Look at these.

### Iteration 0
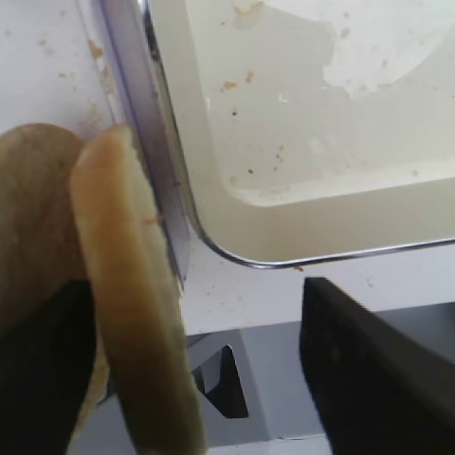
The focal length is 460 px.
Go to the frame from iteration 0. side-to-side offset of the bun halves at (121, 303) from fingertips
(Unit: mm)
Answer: 15 millimeters left, roughly.

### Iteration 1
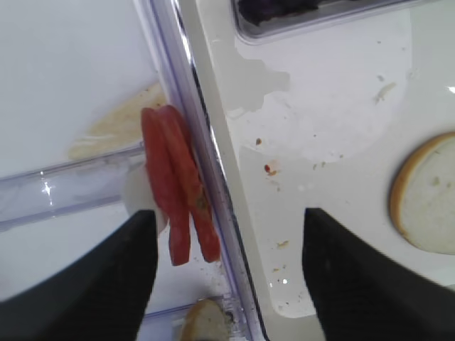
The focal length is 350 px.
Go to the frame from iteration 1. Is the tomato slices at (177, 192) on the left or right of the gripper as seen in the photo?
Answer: My answer: left.
